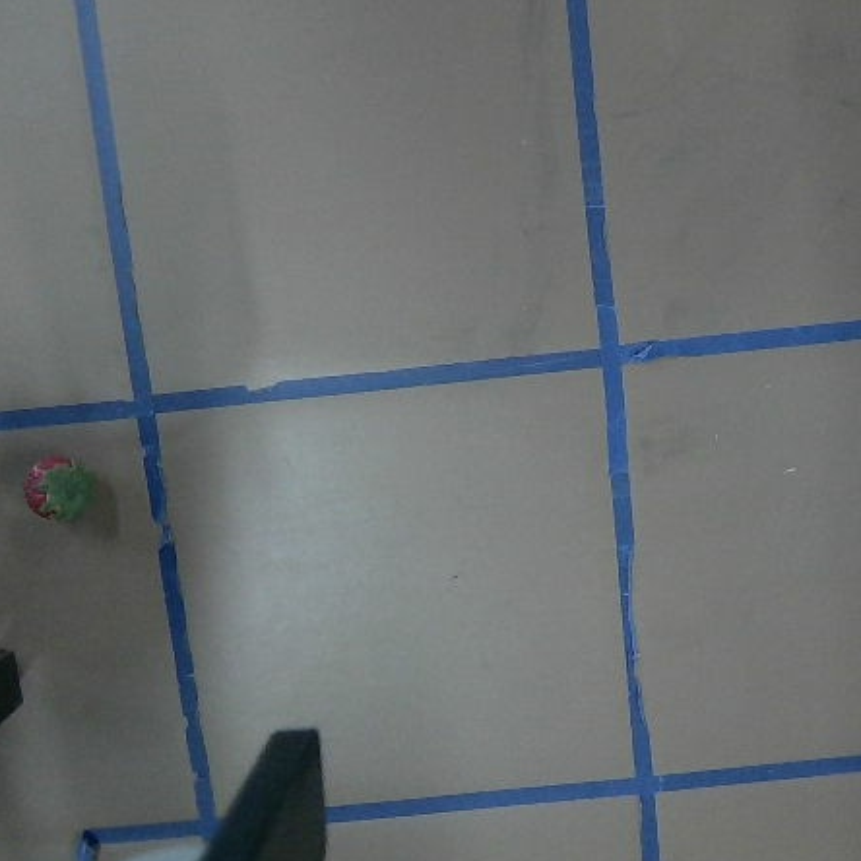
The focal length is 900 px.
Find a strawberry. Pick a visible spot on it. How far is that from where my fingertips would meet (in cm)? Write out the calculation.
Where the fingertips would meet: at (590, 746), depth ≈ 16.0 cm
Strawberry: at (57, 485), depth ≈ 44.8 cm
Forward = object depth − fingertip depth = 44.8 − 16.0 = 28.8 cm
Right of the fingertips ≈ -24.4 cm
Down from the fingertips ≈ -2.6 cm
Straight-line distance = √(forward² + right² + down²) = √(28.8² + (-24.4)² + (-2.6)²) = 37.8 cm
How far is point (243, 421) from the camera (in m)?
0.471
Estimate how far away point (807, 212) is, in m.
0.458
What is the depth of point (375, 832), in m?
0.502
